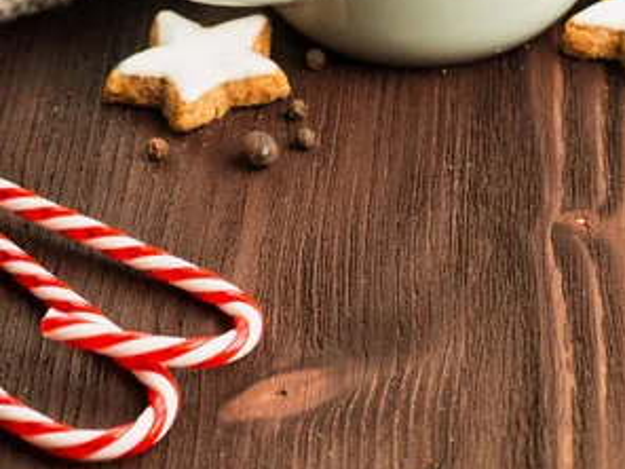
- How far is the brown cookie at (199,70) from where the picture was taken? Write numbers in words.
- fifty centimetres
